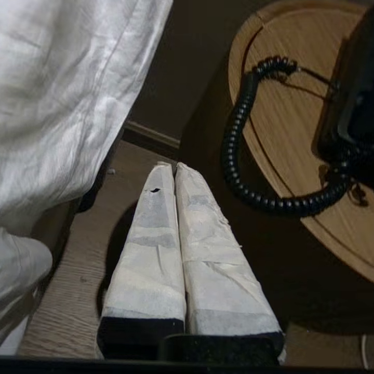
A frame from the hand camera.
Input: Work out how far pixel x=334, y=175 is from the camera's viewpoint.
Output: 12.2 inches
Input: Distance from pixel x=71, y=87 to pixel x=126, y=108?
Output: 2.5 inches
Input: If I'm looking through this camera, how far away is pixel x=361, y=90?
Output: 13.1 inches
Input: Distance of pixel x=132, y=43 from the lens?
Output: 11.4 inches
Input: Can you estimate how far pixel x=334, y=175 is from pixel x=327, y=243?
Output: 2.5 inches
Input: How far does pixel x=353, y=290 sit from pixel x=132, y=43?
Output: 11.0 inches
